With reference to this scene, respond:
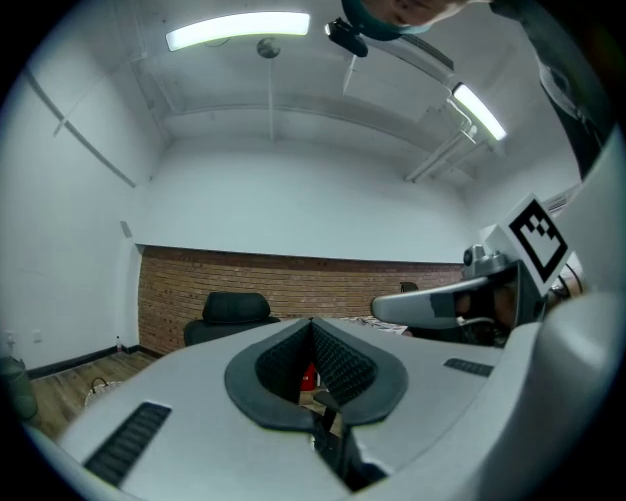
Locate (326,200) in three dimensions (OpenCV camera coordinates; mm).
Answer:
(153, -567, 1657)

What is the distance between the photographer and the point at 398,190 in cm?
193.2

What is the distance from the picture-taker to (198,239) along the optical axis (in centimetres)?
130.6

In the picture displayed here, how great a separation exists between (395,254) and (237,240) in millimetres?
1779

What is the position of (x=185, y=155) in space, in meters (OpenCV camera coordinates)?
(-1.675, -1.265, 1.426)

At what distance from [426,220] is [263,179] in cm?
231.4

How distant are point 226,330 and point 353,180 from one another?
1973mm

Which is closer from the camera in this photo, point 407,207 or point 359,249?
point 359,249

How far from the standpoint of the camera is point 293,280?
1550mm

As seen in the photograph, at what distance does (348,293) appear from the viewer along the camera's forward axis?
1.632 meters

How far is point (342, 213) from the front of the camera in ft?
5.463

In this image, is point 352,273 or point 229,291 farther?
point 352,273

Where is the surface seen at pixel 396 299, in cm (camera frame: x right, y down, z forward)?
(6.8, 4.0, 11.2)

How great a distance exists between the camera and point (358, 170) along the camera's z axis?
185.0 cm

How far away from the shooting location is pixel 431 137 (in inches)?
61.06

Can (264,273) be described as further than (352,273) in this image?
No

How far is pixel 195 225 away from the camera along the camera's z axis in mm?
1321

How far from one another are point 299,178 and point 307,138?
2.216 feet

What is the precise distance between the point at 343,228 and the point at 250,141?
1647mm

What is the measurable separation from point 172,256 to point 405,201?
10.044ft

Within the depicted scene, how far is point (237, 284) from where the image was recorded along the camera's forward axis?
1430mm
